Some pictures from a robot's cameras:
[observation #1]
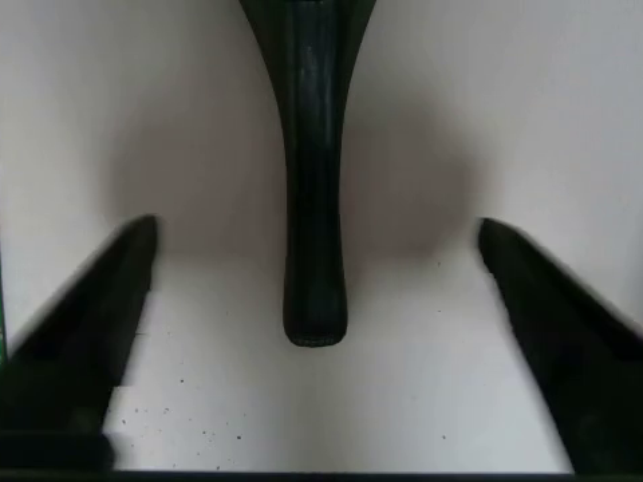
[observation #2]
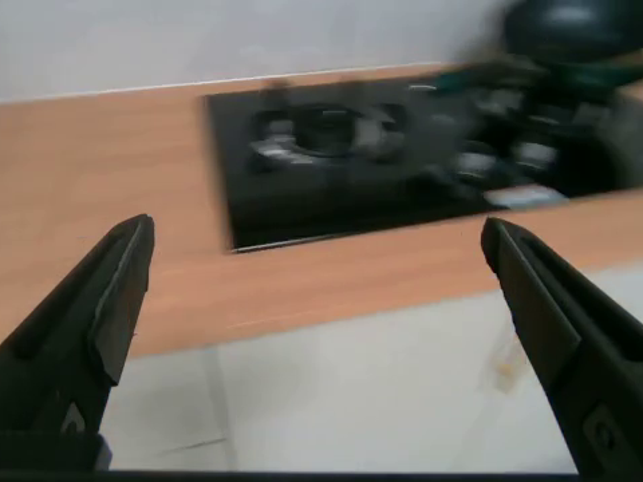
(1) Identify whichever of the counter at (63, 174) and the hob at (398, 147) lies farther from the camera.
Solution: The hob
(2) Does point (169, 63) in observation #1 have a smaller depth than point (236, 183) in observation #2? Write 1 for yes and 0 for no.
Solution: 1
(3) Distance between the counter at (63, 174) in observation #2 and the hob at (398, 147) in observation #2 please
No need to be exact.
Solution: 42 centimetres
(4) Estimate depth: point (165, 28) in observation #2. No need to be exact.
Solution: 70 centimetres
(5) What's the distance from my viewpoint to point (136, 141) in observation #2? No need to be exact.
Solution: 56 centimetres
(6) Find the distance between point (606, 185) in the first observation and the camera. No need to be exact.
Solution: 15 centimetres
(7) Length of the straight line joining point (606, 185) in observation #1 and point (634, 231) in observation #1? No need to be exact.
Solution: 2 centimetres
